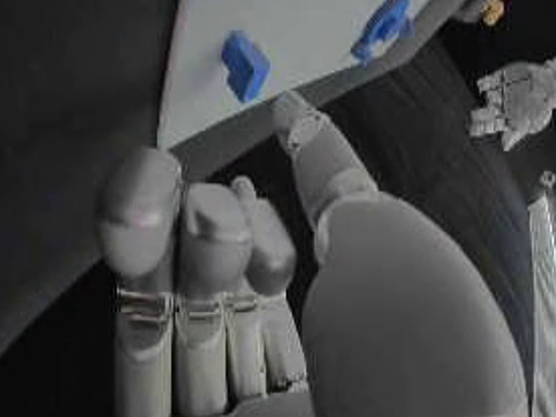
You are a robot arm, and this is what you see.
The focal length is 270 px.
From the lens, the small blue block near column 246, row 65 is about 5 inches away.
